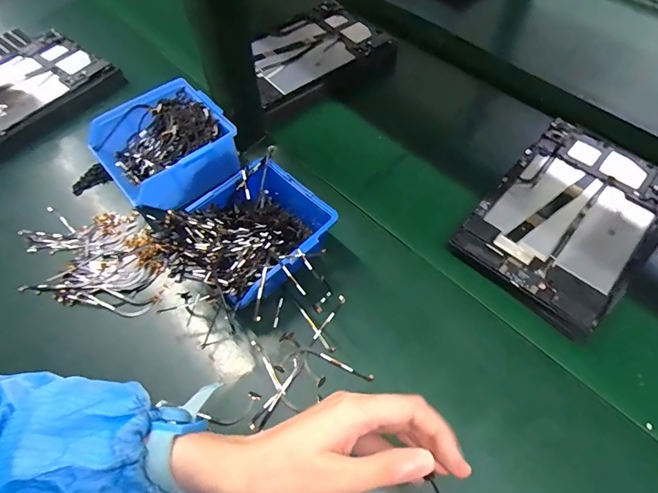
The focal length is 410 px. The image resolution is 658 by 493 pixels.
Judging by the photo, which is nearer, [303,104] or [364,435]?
[364,435]

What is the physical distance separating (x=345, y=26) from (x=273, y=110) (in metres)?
0.206

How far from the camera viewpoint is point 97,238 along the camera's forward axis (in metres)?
0.448

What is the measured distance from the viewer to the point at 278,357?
0.378 metres

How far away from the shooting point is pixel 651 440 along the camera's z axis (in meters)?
0.336

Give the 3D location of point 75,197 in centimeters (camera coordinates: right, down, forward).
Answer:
(-30.0, -5.8, 48.7)

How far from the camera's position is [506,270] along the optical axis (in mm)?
397

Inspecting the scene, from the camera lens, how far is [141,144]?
473 millimetres

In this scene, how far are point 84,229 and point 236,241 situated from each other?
190 millimetres

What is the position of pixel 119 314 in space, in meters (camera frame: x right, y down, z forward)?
(-0.204, 0.067, 0.401)

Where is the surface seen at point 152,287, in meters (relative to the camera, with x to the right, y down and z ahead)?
(-0.178, 0.041, 0.414)

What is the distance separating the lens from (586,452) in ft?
1.100

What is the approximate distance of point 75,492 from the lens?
241 millimetres

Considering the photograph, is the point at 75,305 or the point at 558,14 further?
the point at 558,14

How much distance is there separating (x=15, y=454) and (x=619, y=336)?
0.481 m

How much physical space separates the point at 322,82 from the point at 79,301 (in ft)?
1.314

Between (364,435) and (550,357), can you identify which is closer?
(364,435)

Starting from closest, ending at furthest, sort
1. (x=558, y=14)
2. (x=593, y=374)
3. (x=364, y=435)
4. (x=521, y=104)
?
(x=364, y=435) → (x=593, y=374) → (x=558, y=14) → (x=521, y=104)

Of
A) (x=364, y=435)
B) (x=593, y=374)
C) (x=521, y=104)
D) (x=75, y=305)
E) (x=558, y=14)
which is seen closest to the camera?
(x=364, y=435)

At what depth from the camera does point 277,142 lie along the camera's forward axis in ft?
1.738

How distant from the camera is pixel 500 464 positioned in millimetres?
338

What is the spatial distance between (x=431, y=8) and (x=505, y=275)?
85.9 cm

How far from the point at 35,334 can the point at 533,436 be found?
0.464 m
